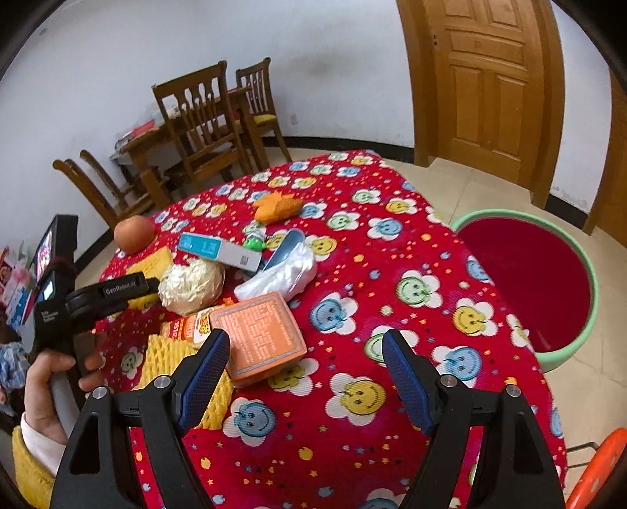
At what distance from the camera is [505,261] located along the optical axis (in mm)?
310

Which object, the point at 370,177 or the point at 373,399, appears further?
the point at 370,177

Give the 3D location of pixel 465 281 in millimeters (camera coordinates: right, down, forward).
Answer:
(137, 12, 178)

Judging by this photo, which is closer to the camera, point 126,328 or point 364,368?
point 364,368

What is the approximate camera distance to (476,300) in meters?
0.16

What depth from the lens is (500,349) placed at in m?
0.13

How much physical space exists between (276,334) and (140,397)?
86 millimetres

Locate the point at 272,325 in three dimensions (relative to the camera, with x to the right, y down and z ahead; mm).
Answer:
(-21, 34, 137)

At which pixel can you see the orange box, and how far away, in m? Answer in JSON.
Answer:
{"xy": [260, 334], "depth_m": 0.133}

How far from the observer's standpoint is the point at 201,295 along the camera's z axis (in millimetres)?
202

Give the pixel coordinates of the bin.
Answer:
(568, 345)

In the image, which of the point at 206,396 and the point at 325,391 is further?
the point at 325,391

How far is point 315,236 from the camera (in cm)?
26.0

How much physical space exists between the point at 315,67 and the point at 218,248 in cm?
193.2

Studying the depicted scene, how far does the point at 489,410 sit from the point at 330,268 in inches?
7.14

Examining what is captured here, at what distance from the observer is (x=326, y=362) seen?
0.531 ft

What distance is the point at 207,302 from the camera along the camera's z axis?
0.685 ft

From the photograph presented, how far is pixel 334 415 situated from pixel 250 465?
0.07m

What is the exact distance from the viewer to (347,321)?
0.18 m
